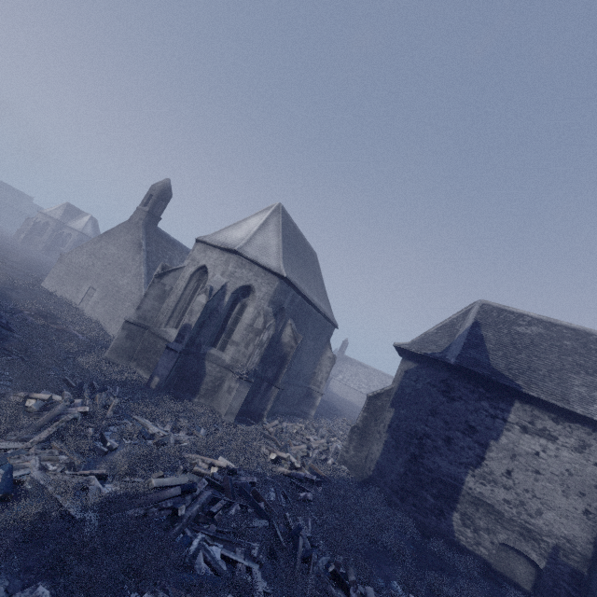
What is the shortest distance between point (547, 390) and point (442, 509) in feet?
21.2

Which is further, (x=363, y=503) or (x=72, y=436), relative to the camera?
(x=363, y=503)

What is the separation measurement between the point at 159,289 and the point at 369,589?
13981 mm

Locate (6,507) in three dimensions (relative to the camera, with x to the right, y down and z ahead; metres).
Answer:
(-4.96, 3.56, 5.08)

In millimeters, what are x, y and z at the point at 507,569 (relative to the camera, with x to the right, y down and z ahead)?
(7920, 10248, 11289)

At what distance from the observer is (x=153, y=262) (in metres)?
24.0

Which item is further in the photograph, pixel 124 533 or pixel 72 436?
pixel 72 436

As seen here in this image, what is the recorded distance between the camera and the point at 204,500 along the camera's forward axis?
7.01 meters

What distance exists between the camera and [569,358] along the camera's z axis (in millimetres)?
13516

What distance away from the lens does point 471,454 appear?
12492mm

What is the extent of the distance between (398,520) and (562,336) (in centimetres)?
1182

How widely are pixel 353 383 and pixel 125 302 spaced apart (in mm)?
54520

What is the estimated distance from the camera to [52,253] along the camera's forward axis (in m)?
63.0

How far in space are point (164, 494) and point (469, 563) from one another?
11.8m

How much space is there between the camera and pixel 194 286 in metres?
15.6

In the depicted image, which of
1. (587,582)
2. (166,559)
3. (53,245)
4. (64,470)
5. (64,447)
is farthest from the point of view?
(53,245)

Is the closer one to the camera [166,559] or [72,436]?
[166,559]

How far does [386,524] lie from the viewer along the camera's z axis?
36.4ft

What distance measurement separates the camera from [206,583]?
527 cm

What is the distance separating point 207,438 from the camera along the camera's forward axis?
35.5 feet

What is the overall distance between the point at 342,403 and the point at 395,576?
4571cm

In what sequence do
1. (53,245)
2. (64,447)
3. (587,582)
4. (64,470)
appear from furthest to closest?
1. (53,245)
2. (587,582)
3. (64,447)
4. (64,470)

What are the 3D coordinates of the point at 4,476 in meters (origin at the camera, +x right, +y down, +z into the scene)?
(-5.35, 3.23, 5.43)
